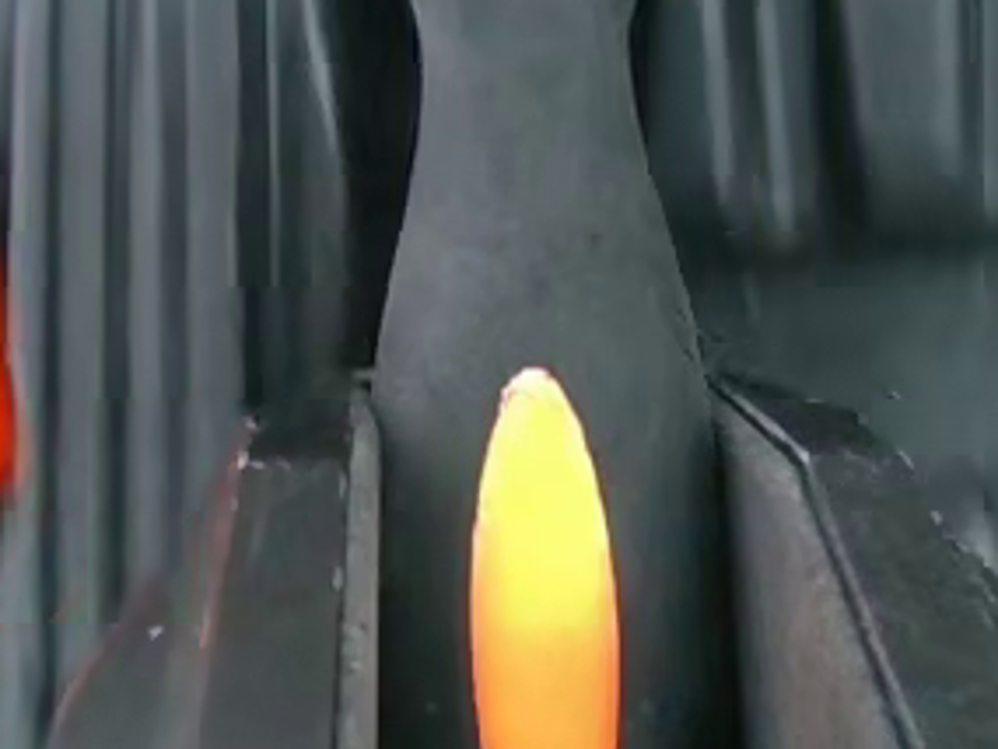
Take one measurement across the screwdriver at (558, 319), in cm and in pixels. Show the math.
Real span ≈ 1.9 cm
Opposite edges: (384, 325), (692, 316)
Apparent span = √((692 − 384)² + (325 − 316)²) = 308 px
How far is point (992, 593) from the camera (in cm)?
6.6
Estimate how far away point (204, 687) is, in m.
0.06
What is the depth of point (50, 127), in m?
0.11
